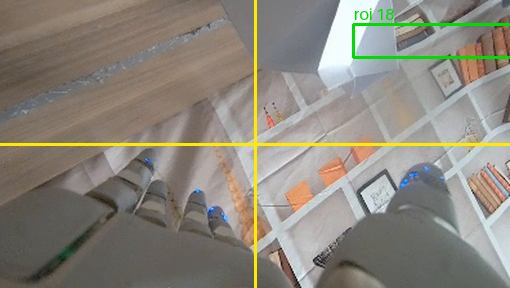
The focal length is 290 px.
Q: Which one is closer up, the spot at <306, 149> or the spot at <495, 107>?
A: the spot at <306, 149>
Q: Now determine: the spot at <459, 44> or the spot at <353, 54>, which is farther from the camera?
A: the spot at <459, 44>
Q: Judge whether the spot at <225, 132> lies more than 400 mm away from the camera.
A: yes
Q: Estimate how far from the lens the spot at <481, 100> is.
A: 834 mm
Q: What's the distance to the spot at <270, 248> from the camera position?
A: 535 mm
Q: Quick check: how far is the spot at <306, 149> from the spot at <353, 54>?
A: 403 mm
